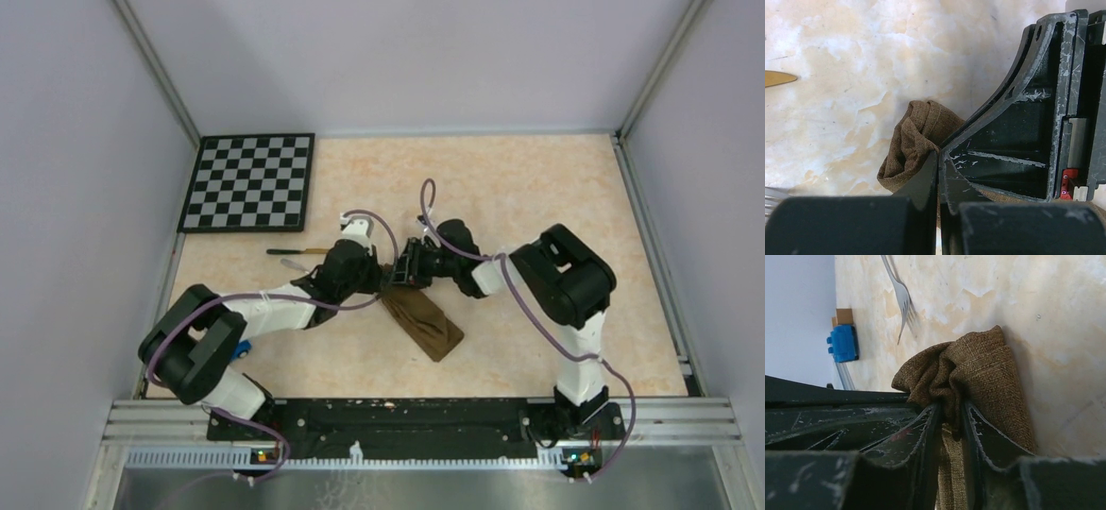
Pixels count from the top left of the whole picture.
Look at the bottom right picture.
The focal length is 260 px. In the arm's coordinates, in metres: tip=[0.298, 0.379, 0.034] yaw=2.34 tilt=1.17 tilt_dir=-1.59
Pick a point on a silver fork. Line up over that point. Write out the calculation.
Silver fork: pixel (898, 288)
Spot straight below the gripper: (950, 403)
Error right in the picture ≈ -0.107 m
Error up in the picture ≈ 0.076 m
Picture right, in the arm's axes = (cos(yaw), sin(yaw)) = (cos(2.34), sin(2.34)) = (-0.696, 0.718)
Picture up, in the arm's axes = (-sin(yaw), cos(yaw)) = (-0.718, -0.696)
Move = error right × picture right + error up × picture up = -0.107 × (-0.696, 0.718) + 0.076 × (-0.718, -0.696) = (0.020, -0.130) m
Target = tip + move = (0.298, 0.379) + (0.020, -0.130) = (0.318, 0.249) m
Distance to move = √(0.020² + (-0.130)²) = 0.132 m
Lined up before moving (within 0.02 m)? 0.132 ≥ 0.02, so no
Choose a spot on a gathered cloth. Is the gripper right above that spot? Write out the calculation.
Gathered cloth: pixel (985, 372)
Spot straight below the gripper: (950, 403)
Error right in the picture ≈ 0.030 m
Error up in the picture ≈ 0.022 m
Picture right, in the arm's axes = (cos(yaw), sin(yaw)) = (cos(2.34), sin(2.34)) = (-0.696, 0.718)
Picture up, in the arm's axes = (-sin(yaw), cos(yaw)) = (-0.718, -0.696)
Move = error right × picture right + error up × picture up = 0.030 × (-0.696, 0.718) + 0.022 × (-0.718, -0.696) = (-0.037, 0.006) m
Target = tip + move = (0.298, 0.379) + (-0.037, 0.006) = (0.261, 0.385) m
Distance to move = √((-0.037)² + 0.006²) = 0.037 m
Lined up (within 0.02 m)? 0.037 ≥ 0.02, so no
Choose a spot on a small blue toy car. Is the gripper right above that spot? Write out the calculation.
Small blue toy car: pixel (842, 342)
Spot straight below the gripper: (950, 403)
Error right in the picture ≈ -0.315 m
Error up in the picture ≈ 0.017 m
Picture right, in the arm's axes = (cos(yaw), sin(yaw)) = (cos(2.34), sin(2.34)) = (-0.696, 0.718)
Picture up, in the arm's axes = (-sin(yaw), cos(yaw)) = (-0.718, -0.696)
Move = error right × picture right + error up × picture up = -0.315 × (-0.696, 0.718) + 0.017 × (-0.718, -0.696) = (0.207, -0.238) m
Target = tip + move = (0.298, 0.379) + (0.207, -0.238) = (0.505, 0.141) m
Distance to move = √(0.207² + (-0.238)²) = 0.315 m
Lined up (within 0.02 m)? 0.315 ≥ 0.02, so no
